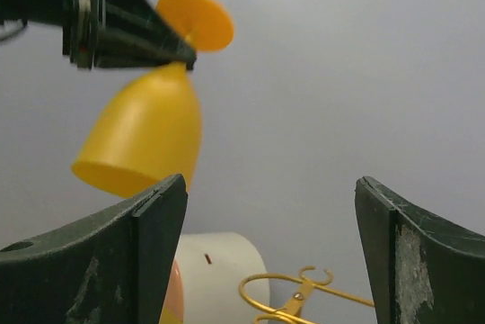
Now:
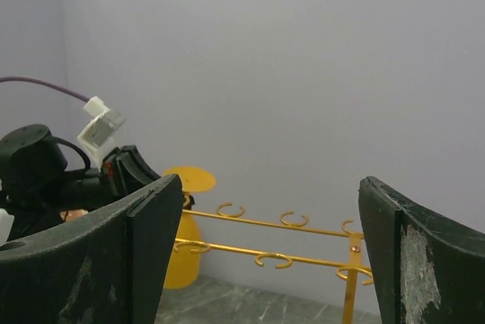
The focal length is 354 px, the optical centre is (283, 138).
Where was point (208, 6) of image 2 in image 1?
[335, 57]
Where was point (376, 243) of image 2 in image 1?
on the gripper
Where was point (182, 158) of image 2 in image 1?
[280, 217]
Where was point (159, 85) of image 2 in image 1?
[267, 133]
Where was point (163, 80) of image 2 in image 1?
[273, 129]
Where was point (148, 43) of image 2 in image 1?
[262, 89]
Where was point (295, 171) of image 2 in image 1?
hidden
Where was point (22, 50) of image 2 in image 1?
hidden
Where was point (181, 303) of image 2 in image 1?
out of view
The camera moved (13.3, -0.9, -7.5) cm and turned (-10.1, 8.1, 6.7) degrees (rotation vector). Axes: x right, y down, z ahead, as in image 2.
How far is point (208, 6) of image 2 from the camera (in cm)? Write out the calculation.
In image 1: (335, 57)
Lens distortion: small
Corrected for the turn = (335, 57) rotated by (10.1, -8.1, -6.7) degrees = (272, -14)
Shift in x = 272 − 208 = 64 px
Pixels from centre = 272 − 283 = -11 px
Depth = (focal length × move right − pixels from centre × move ahead) ÷ shift = (354 × 13.3 − (-11) × (-7.5)) ÷ 64 = (4708.2 − 82.5) ÷ 64 = 4625.7 ÷ 64 = 72.3 cm
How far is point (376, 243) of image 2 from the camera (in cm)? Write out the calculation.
In image 1: it moves with the camera, so can't triangulate
Depth by eye ≈ 11.6 cm
